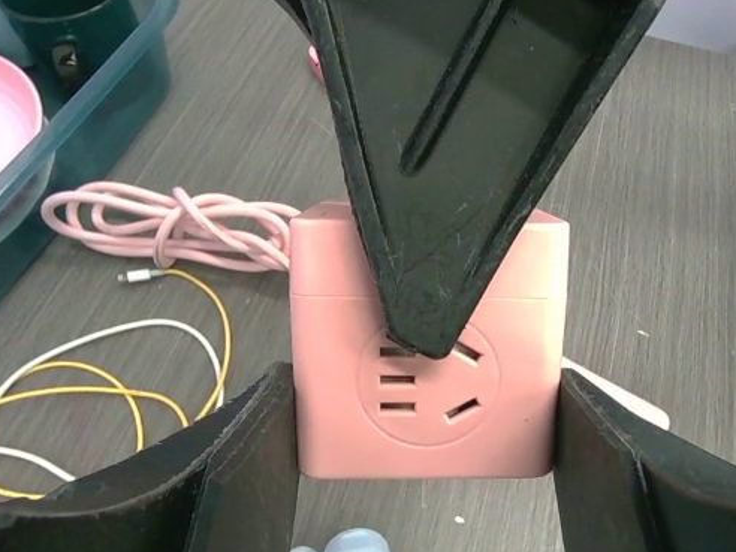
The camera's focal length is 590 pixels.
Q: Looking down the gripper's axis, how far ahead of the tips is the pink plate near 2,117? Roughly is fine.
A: The forward distance from the fingertips along the approach axis to the pink plate near 2,117 is 29 cm.
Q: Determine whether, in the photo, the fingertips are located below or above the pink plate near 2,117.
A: In the photo, the fingertips are below the pink plate near 2,117.
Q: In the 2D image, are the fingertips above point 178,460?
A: Yes.
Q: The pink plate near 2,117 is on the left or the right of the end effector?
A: Relative to my fingers, the pink plate near 2,117 is on my left.
